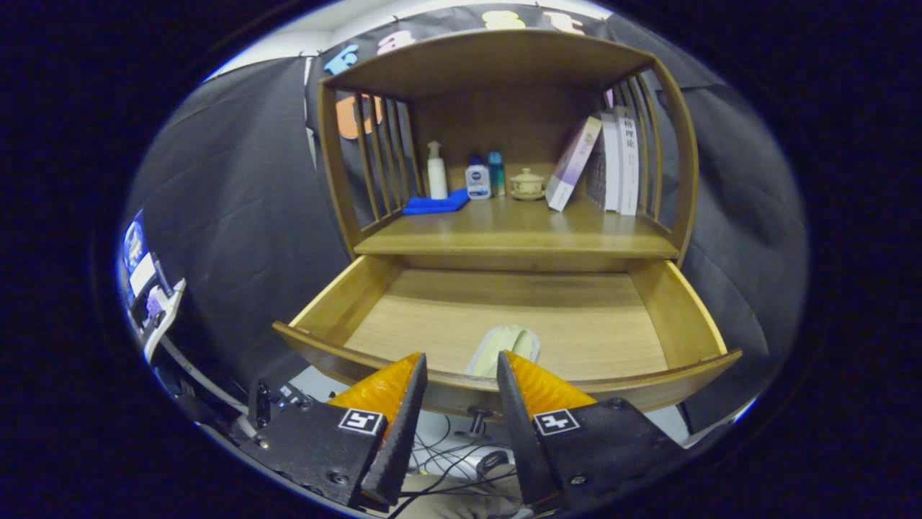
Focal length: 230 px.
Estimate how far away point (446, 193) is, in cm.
58.8
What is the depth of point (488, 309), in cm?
36.3
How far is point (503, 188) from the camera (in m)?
0.566
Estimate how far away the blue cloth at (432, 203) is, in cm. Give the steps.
Real span ≈ 15.8 cm
Edges: (403, 209), (468, 197)
Span in pixels = sqrt((468 - 403)^2 + (209 - 197)^2) = 66 px
Distance from the camera = focal length * real span / span in pixels = 230 * 15.8 / 66 = 55.1 cm
